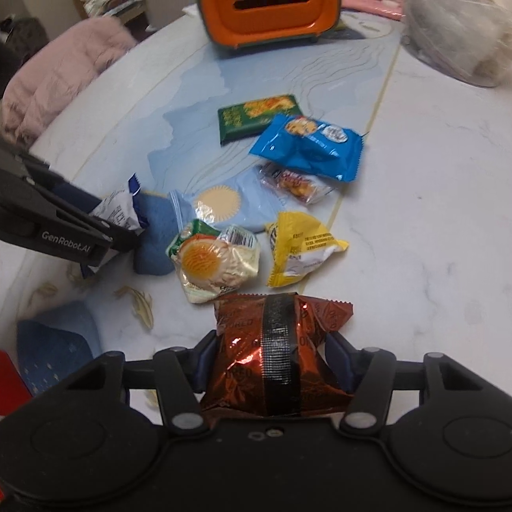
[request] If you're looking at the yellow disc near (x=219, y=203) in the image and want to look at the blue cookie packet near (x=313, y=146) next, which way do you shift your gaze, left or right?
[reply] right
[request] If the yellow disc is nudged a bit to the left in the camera view, does the horizontal gap between it and the blue cookie packet near (x=313, y=146) shrink?
[reply] no
[request] If pixel rows were numbered from the bottom of the photo upward, which of the yellow disc or the green packet near (x=249, y=118) would sit on a higher-numbered row?
[reply] the green packet
